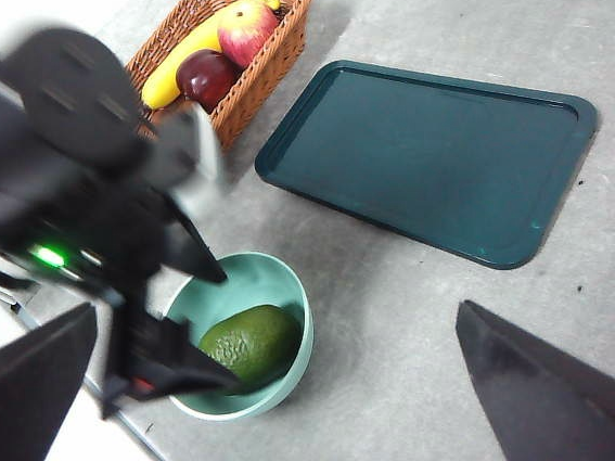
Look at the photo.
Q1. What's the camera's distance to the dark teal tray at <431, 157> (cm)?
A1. around 42.0 centimetres

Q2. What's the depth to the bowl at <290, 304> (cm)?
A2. around 38.1 centimetres

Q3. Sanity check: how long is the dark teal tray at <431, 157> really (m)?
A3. around 0.270 metres

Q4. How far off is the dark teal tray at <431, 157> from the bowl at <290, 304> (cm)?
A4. around 17.4 centimetres

